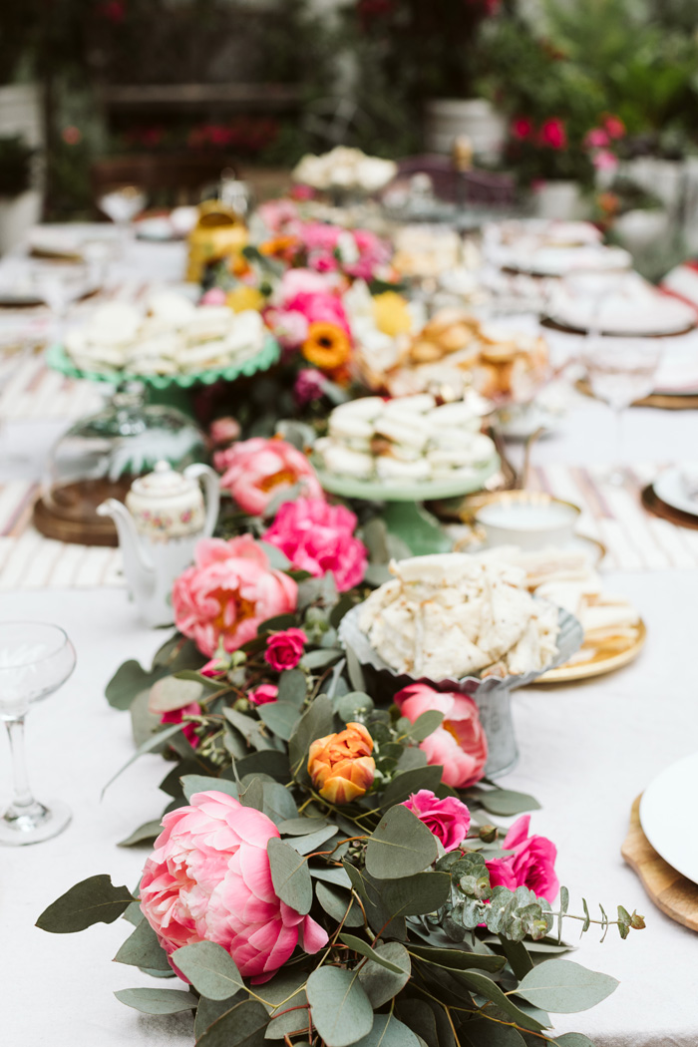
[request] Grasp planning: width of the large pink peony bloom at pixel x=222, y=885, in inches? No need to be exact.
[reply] 4 in
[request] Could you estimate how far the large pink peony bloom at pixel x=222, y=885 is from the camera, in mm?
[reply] 1130 mm
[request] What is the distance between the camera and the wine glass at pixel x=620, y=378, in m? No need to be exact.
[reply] 2.06 m
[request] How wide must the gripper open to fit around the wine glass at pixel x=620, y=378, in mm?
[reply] 85 mm
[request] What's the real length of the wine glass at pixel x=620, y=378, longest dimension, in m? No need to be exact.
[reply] 0.19 m
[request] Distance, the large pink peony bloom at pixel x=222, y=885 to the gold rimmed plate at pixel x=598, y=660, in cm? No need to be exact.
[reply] 58 cm
